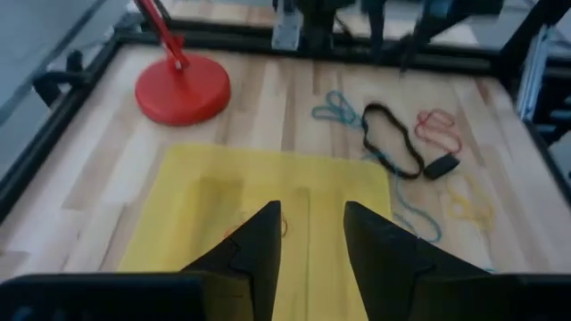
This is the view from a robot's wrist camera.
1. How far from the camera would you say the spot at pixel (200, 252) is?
12.9 inches
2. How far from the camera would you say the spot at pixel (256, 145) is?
16.7 inches
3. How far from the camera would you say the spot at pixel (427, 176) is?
16.2 inches
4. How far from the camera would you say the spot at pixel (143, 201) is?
14.3 inches
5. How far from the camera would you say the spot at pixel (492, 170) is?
16.8 inches
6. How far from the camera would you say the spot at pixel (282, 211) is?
14.4 inches
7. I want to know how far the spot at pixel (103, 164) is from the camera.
15.3 inches
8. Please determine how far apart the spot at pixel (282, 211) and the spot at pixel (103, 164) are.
9.9 inches
